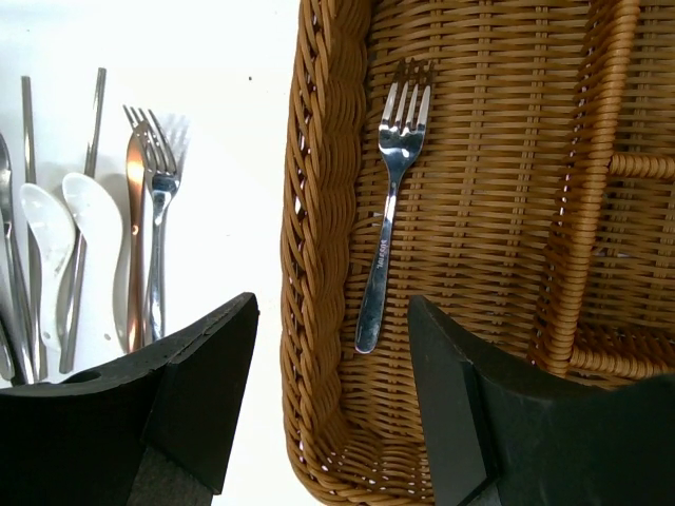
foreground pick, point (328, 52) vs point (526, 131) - Point (328, 52).
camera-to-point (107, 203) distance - 10.6 inches.
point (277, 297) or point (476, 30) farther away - Point (277, 297).
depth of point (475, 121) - 8.5 inches.
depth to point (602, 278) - 8.5 inches.
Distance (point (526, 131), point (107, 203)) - 10.1 inches.
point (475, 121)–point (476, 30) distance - 1.8 inches.
